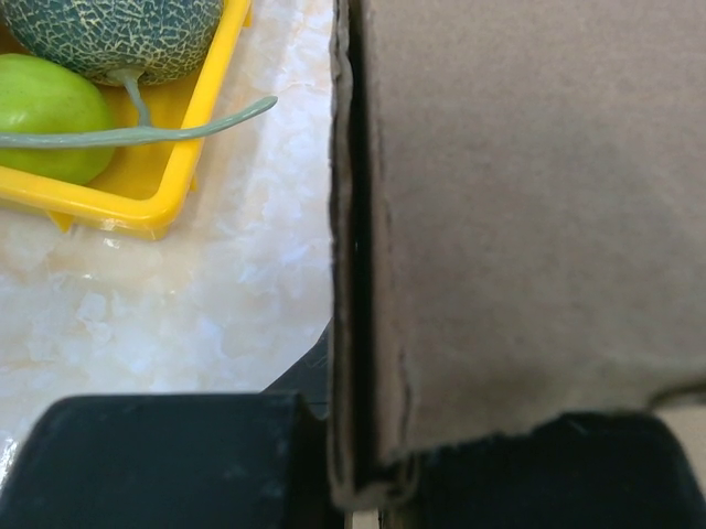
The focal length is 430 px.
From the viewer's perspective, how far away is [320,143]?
0.320 metres

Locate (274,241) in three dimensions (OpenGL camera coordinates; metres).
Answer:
(-0.056, 0.015, -0.284)

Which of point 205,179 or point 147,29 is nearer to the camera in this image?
point 147,29

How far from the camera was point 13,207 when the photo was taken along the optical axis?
24.5 cm

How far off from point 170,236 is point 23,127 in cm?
9.0

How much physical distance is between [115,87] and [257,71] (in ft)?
0.333

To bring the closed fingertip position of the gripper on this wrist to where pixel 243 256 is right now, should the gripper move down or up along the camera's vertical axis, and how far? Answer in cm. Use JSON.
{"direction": "up", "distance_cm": 2.5}

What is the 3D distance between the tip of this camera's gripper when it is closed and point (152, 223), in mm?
124

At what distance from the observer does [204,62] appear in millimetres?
270

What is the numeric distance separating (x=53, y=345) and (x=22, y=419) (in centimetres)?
3.8

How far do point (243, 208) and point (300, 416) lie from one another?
26.2cm

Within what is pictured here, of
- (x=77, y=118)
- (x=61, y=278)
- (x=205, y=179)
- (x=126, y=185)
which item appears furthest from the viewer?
(x=205, y=179)

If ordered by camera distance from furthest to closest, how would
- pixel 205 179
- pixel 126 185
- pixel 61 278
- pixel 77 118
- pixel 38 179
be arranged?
pixel 205 179
pixel 126 185
pixel 61 278
pixel 77 118
pixel 38 179

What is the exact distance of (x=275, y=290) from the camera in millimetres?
273

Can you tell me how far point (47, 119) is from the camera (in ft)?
0.681

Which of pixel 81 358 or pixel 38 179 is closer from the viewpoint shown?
pixel 38 179

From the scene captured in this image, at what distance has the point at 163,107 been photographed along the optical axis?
0.289 metres

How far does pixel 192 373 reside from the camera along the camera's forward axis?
0.243 meters

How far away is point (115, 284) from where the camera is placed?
0.812 feet

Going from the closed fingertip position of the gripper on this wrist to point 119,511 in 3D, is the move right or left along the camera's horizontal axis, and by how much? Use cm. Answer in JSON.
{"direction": "left", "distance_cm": 1.7}

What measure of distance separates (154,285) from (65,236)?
5.9cm

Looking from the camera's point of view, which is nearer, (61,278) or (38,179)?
(38,179)

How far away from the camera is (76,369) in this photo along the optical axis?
228 millimetres

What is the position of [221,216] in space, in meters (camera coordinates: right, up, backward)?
(-0.089, 0.032, -0.280)

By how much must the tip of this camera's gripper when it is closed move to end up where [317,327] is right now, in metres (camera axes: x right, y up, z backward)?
(-0.027, -0.020, -0.123)

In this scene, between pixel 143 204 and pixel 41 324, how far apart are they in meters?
0.095

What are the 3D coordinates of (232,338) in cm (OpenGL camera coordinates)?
(-7.5, -4.4, -25.6)
